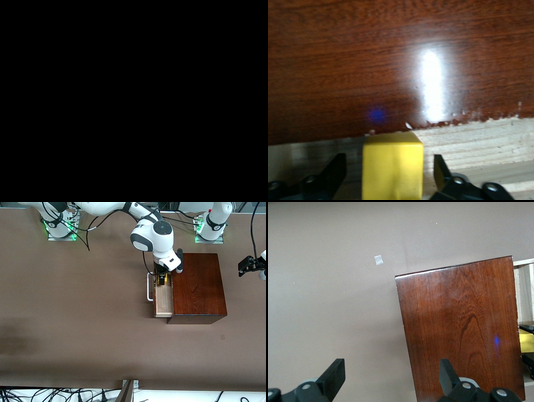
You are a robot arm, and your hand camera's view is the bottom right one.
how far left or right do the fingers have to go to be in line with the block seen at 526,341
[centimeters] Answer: right 31.8 centimeters
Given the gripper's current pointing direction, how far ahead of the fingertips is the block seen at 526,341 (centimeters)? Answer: 22.8 centimeters
